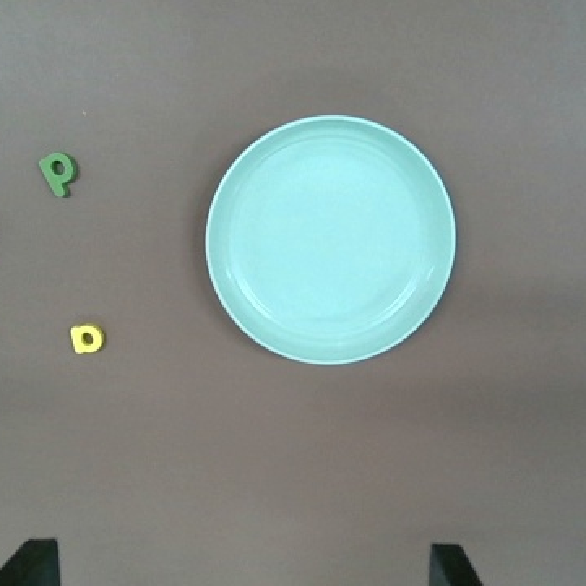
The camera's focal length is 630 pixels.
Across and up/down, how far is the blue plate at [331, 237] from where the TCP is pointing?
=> right: 48 mm, up: 93 mm
